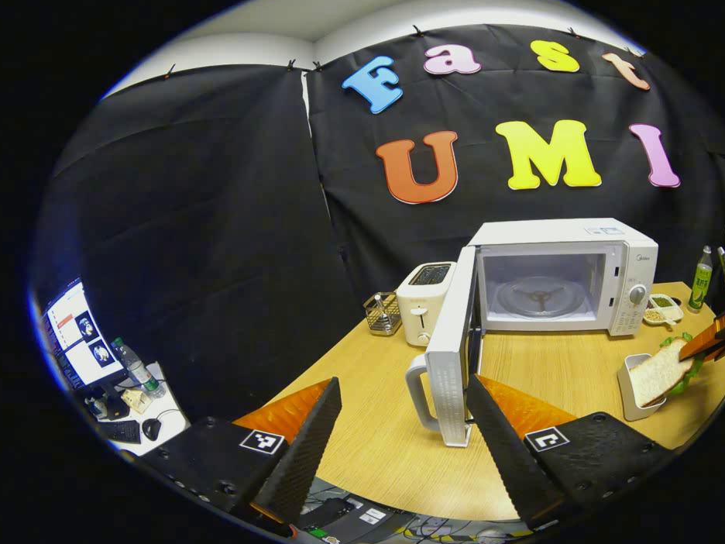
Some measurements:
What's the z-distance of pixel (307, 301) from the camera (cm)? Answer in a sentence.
The z-distance from the camera to pixel (307, 301) is 97.7 cm.
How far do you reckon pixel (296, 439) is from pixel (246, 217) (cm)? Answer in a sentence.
Measured point to point, pixel (296, 439) and pixel (246, 217) are 88.7 cm apart.
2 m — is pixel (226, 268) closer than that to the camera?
Yep.
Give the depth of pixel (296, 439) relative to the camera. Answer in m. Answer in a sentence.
Pixel (296, 439) appears at a camera distance of 0.078 m.
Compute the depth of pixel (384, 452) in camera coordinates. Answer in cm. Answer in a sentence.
Pixel (384, 452) appears at a camera distance of 29.8 cm.
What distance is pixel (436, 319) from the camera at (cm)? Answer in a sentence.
The distance between the lens and pixel (436, 319) is 50.8 cm.
